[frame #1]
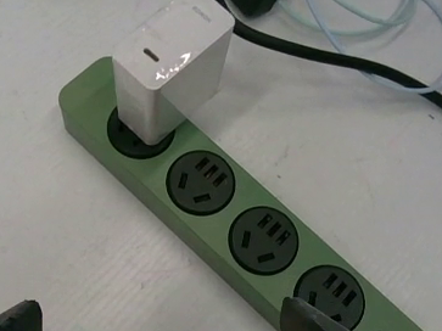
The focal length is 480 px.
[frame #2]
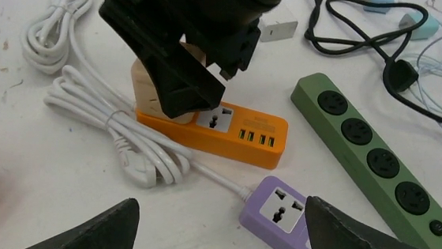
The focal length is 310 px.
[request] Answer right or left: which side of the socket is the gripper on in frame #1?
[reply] Right.
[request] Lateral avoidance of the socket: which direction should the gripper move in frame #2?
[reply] Left.
